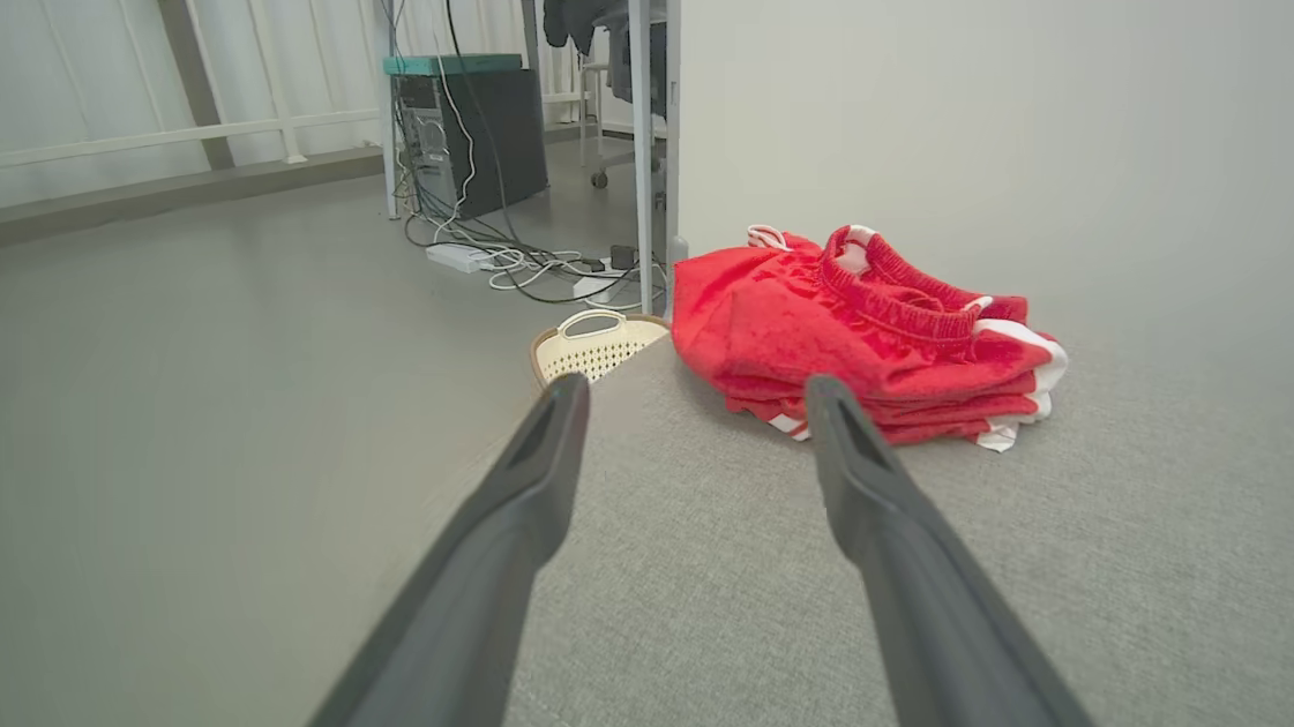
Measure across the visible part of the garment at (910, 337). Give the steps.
True size ~ 23.2 cm
Edge pixels: (670, 323), (1061, 346)
Apparent size = sqrt((1061 - 670)**2 + (346 - 323)**2) = 392 px
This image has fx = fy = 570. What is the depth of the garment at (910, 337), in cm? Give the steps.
Distance = focal length * true size / apparent size = 570 * 23.2 / 392 = 33.7 cm
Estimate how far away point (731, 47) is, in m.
0.89
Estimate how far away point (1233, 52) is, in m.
0.58
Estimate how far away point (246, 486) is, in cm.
81.2
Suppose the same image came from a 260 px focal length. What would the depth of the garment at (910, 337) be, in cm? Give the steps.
Distance = focal length * true size / apparent size = 260 * 23.2 / 392 = 15.4 cm
